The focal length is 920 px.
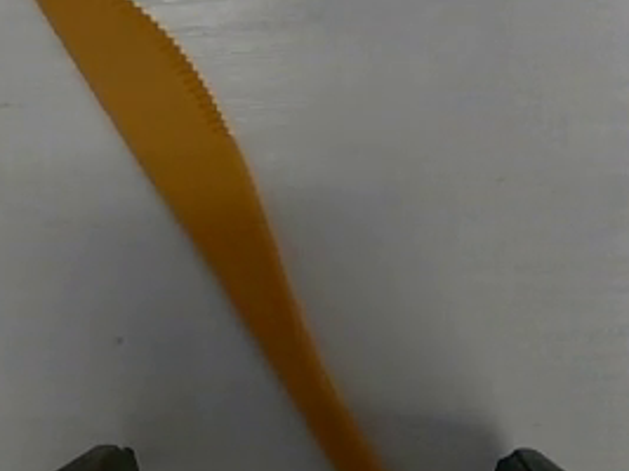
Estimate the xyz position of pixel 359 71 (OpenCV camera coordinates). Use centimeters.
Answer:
(0.7, -2.3, 13.5)

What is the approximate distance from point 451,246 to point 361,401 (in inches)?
1.17

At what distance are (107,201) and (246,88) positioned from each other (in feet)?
0.090

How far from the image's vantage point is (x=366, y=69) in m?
0.135

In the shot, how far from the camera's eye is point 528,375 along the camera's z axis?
14.7 cm

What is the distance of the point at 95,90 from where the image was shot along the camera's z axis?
0.451 ft

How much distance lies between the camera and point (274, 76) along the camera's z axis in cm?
13.6

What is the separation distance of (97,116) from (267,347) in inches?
1.71

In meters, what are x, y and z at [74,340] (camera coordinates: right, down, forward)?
(-0.038, 0.017, 0.149)

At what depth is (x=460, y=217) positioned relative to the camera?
0.140 metres

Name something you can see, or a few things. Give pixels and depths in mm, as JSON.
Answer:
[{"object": "orange knife", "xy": [182, 125], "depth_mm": 138}]

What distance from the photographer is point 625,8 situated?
130mm

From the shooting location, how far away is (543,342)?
0.475 feet

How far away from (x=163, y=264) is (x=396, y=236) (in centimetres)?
3.6

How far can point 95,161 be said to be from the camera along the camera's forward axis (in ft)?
0.460
